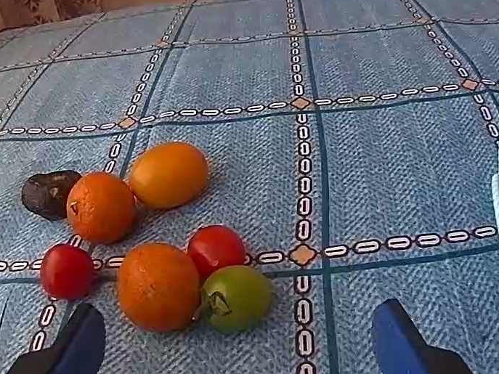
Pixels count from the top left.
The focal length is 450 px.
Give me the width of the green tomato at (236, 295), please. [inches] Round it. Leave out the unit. 1
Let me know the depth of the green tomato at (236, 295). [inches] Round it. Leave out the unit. 7
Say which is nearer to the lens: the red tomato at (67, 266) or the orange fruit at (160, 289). orange fruit
